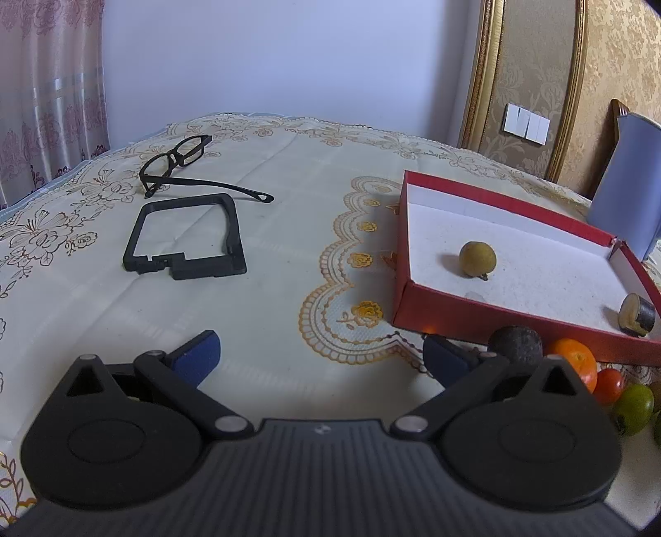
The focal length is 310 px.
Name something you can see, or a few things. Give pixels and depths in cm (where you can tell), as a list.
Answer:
- dark round fruit (516, 345): 12.9 cm
- red box (507, 202): 28.4 cm
- green fruit (631, 409)

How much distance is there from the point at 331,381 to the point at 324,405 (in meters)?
0.014

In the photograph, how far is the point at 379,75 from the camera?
76.6 centimetres

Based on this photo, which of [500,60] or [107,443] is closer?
[107,443]

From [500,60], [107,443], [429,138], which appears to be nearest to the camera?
[107,443]

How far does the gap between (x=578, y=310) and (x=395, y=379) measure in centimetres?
19.2

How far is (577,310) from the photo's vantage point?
0.195m

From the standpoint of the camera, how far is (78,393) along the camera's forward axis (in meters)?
0.063

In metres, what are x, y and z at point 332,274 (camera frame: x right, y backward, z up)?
(0.007, -0.210, -0.009)

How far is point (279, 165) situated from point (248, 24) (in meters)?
0.677

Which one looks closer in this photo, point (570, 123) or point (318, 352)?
point (318, 352)

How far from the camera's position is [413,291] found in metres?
0.154

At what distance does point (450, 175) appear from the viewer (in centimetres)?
41.5

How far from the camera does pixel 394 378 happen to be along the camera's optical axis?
145mm

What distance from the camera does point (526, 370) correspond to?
7.6 centimetres

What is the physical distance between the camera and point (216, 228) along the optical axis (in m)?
0.242

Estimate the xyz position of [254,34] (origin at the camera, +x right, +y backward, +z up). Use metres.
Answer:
(-0.198, -0.708, 0.663)

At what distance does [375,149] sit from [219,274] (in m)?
0.360
